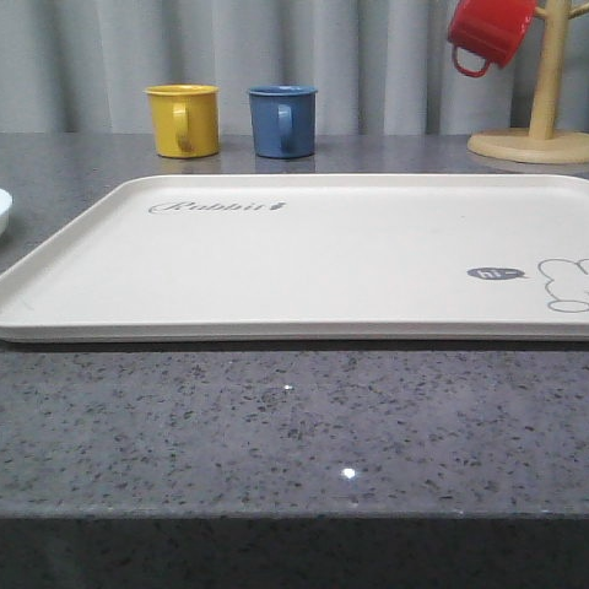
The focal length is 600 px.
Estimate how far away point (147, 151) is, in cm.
78.2
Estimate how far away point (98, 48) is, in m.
0.798
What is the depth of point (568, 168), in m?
0.616
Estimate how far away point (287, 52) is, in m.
0.803
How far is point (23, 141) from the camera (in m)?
0.776
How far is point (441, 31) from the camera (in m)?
0.791
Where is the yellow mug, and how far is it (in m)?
(184, 117), 0.605 m
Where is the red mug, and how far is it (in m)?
(496, 30), 0.605 m
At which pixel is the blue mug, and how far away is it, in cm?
(284, 115), 60.5 cm
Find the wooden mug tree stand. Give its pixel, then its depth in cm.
(542, 144), 66.3 cm
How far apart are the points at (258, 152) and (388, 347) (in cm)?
42.1
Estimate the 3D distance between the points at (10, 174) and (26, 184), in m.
0.022
